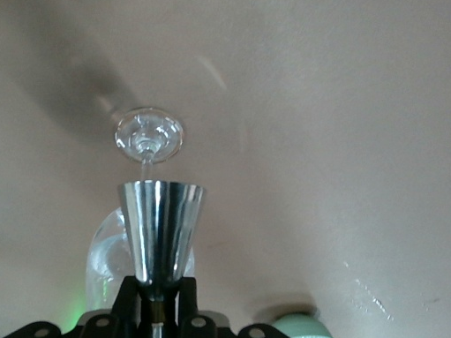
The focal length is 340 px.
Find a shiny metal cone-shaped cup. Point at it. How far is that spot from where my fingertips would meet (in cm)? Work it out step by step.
Where the fingertips would meet: pixel (158, 310), depth ≈ 16.4 cm
Shiny metal cone-shaped cup: pixel (161, 210), depth ≈ 13.7 cm
Ahead = object depth - fingertip depth = 13.7 - 16.4 = -2.7 cm
Right of the fingertips ≈ 0.3 cm
Down from the fingertips ≈ -5.1 cm
Distance = √(ahead² + right² + down²) = √((-2.7)² + 0.3² + (-5.1)²) = 5.8 cm
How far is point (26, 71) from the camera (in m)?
0.29
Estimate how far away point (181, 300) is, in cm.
13.7
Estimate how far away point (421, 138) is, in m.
0.36
